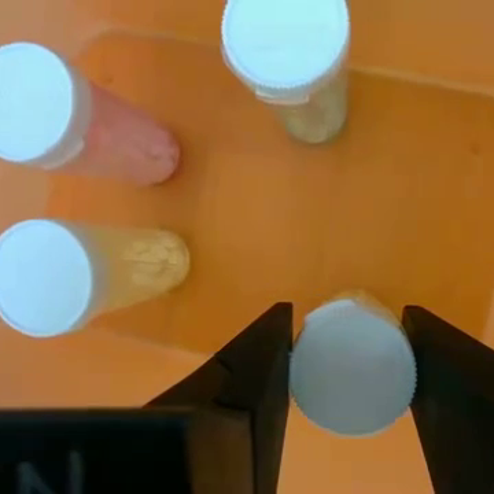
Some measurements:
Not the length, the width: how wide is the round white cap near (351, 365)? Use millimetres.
26 millimetres

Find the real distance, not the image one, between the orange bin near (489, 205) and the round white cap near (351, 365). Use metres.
0.085 metres

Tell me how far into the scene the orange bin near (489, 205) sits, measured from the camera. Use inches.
5.8 inches

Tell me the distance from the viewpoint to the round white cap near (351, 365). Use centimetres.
9.1 centimetres

